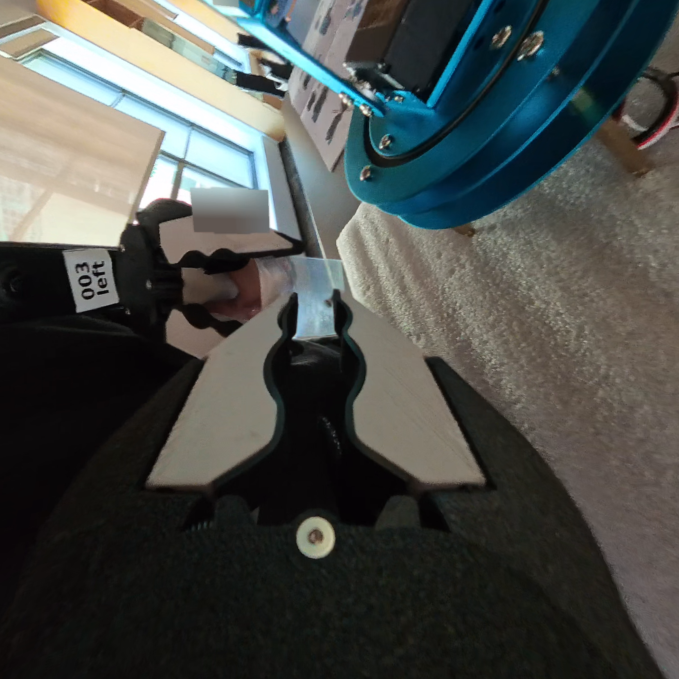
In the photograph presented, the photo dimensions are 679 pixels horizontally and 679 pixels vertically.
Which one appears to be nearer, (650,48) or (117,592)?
(117,592)

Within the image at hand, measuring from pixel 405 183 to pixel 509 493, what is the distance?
0.345 ft

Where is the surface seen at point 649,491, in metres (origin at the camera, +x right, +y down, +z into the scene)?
(0.095, 0.046, 0.110)

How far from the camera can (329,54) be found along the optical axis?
0.436 metres

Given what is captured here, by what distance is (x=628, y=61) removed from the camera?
0.092 m

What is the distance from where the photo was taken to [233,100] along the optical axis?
397.5 centimetres

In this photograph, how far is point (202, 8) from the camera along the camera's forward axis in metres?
4.579

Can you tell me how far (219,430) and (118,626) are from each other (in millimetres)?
35

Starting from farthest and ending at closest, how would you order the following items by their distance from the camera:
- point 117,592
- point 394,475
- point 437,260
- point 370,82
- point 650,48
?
point 437,260 > point 370,82 > point 650,48 > point 394,475 > point 117,592

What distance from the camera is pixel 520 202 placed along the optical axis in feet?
0.536

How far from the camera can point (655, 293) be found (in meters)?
0.117

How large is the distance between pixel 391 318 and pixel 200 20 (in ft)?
22.138

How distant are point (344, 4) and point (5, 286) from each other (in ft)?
1.744

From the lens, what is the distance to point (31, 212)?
1.700 metres

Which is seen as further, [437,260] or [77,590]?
[437,260]

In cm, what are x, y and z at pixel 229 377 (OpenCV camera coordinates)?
(-3.0, 1.0, 8.7)

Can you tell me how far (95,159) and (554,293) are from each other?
3120mm

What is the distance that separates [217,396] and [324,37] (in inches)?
23.60

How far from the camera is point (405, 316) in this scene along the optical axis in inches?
8.45

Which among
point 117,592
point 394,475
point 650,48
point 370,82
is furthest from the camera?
point 370,82

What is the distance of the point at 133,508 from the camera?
5.8cm

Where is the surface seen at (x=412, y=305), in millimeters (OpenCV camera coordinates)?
(46, -22, 211)

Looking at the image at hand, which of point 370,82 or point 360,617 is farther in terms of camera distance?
point 370,82
